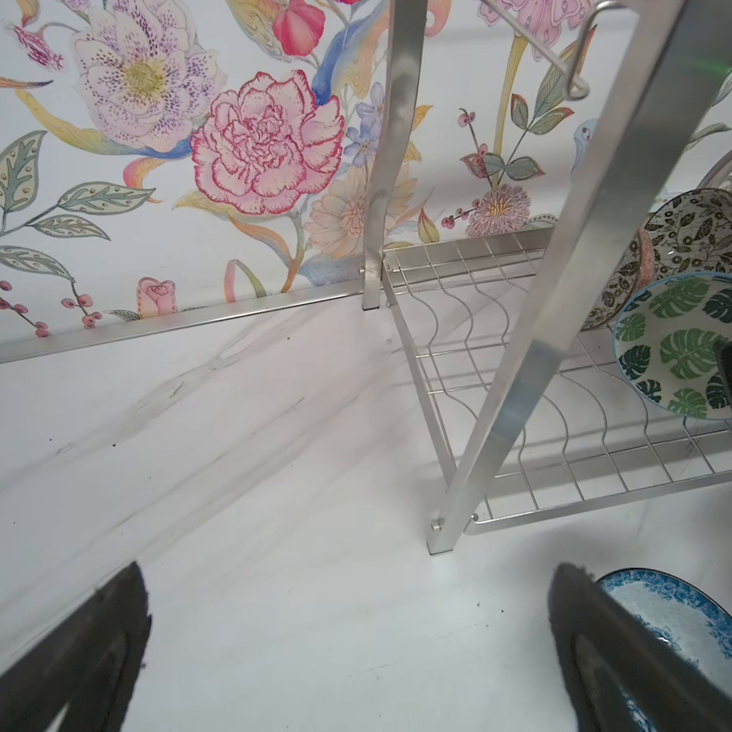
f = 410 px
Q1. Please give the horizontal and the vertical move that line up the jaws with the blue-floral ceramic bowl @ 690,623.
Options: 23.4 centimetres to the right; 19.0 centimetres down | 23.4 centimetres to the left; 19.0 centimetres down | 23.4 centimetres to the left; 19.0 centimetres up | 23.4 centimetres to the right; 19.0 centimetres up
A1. 23.4 centimetres to the right; 19.0 centimetres down

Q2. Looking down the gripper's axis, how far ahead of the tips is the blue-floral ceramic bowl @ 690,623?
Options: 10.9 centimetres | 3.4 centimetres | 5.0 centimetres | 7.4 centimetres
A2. 10.9 centimetres

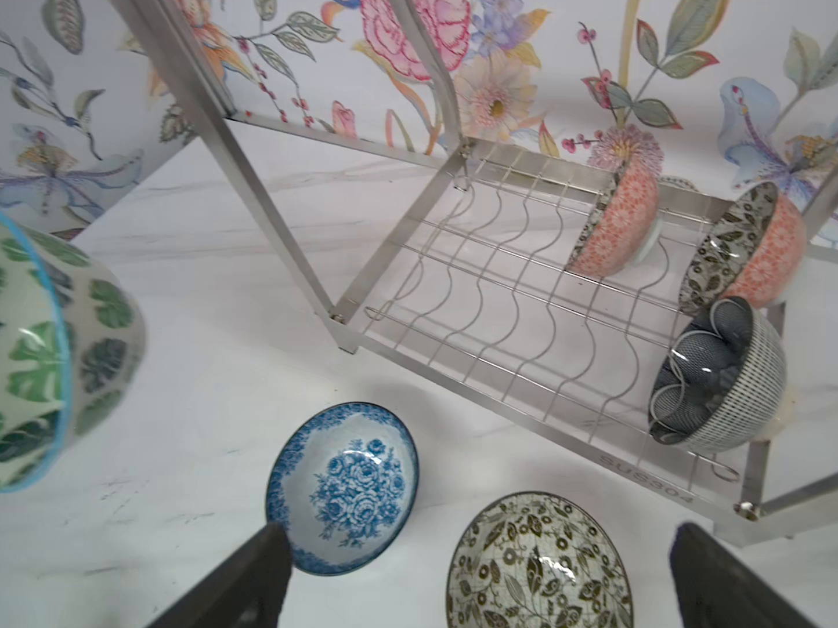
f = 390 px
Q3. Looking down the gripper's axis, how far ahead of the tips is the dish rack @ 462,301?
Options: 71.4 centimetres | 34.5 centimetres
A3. 34.5 centimetres

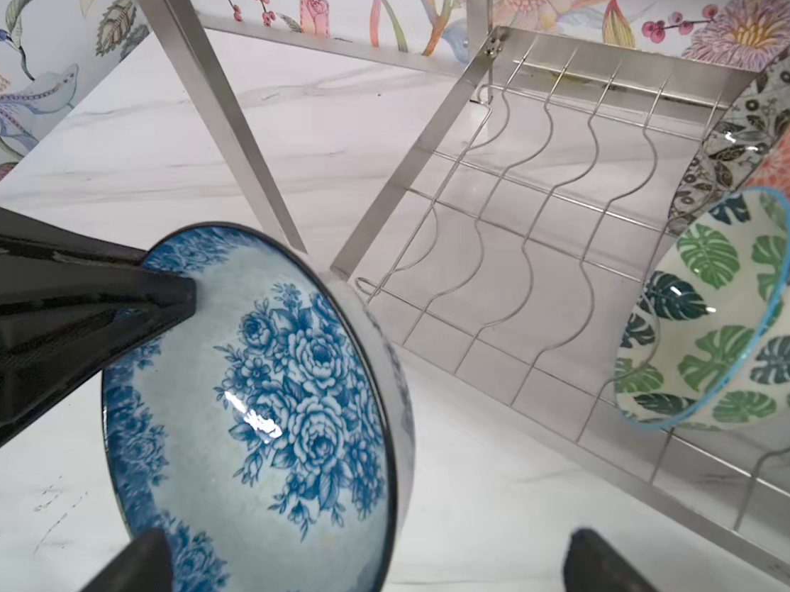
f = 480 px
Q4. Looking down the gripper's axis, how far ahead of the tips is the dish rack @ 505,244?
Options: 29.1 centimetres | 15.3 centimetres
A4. 29.1 centimetres

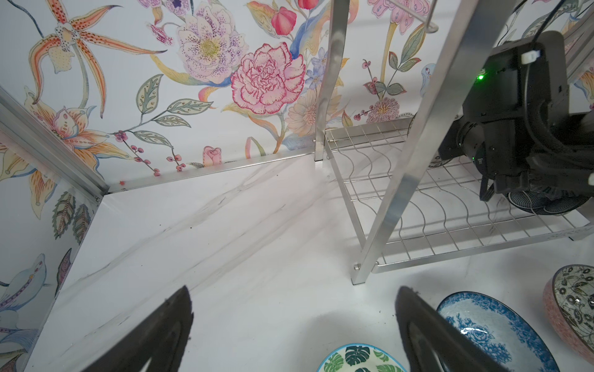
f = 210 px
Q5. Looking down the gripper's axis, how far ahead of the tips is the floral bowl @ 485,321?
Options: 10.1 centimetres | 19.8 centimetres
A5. 10.1 centimetres

